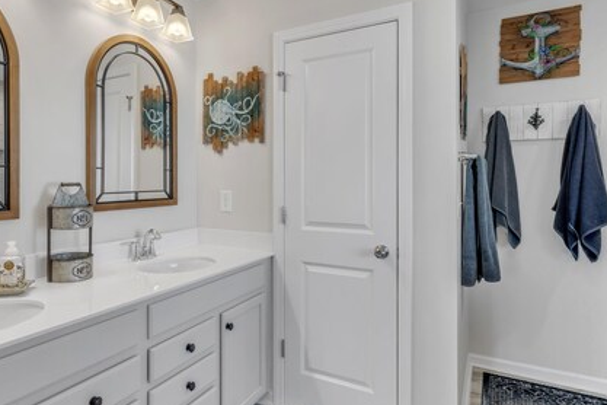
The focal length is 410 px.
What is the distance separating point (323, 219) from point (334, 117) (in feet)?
1.72

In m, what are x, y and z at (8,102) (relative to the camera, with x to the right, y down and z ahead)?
(-1.16, -0.39, 1.45)

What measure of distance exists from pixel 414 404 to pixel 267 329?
0.78 m

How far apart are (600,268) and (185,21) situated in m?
2.82

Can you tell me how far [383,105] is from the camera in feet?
6.61

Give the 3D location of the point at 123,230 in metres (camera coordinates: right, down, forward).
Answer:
(-0.94, 0.15, 2.01)

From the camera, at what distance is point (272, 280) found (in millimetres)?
2297

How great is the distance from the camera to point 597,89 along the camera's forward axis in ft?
8.80

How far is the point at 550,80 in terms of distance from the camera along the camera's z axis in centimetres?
277

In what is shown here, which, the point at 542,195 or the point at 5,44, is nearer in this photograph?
the point at 5,44

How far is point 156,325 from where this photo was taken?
1.48 metres

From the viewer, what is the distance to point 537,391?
2.73 m

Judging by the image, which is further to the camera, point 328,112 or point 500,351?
point 500,351

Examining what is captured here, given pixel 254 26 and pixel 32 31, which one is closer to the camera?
pixel 32 31

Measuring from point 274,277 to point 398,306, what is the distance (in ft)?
2.17

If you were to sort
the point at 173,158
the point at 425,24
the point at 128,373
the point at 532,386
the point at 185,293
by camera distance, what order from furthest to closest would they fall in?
the point at 532,386, the point at 173,158, the point at 425,24, the point at 185,293, the point at 128,373

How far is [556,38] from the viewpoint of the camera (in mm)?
2746

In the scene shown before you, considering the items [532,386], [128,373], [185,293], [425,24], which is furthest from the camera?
[532,386]

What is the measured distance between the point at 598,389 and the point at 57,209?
3.15 metres

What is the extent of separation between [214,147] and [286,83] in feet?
1.94

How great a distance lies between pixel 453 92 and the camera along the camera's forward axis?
1.90 metres

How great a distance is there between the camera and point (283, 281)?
227 centimetres

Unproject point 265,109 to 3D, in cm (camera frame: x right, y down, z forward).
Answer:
(-23, -53, 230)
